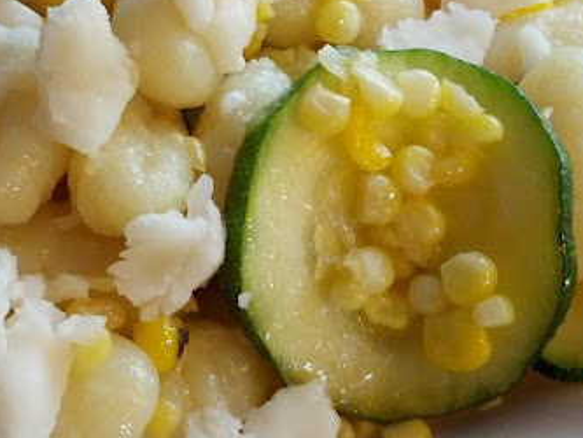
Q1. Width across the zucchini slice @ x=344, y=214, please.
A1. 5.6cm

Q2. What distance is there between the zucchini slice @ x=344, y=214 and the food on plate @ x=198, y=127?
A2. 2.8cm

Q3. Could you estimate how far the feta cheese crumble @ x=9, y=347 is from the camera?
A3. 25.3cm

